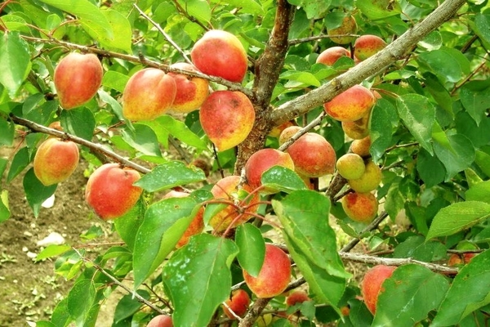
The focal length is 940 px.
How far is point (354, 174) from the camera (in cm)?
105.0
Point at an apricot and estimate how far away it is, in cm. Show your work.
Pixel: (227, 118)
Opposite edges: (223, 150), (229, 91)
Size in the image = sqrt((229 - 223)^2 + (150 - 91)^2) = 59 px
True size ≈ 5.1 cm
Depth = focal length * true size / size in the image = 940 * 5.1 / 59 = 81.3 cm
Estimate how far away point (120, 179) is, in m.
0.844
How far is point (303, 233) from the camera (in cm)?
67.3
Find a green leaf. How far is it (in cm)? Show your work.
Pixel: (160, 234)
Opposite edges: (134, 286), (188, 196)
Size in the image = sqrt((188 - 134)^2 + (286 - 196)^2) = 105 px
True size ≈ 7.9 cm
Depth = focal length * true size / size in the image = 940 * 7.9 / 105 = 70.7 cm
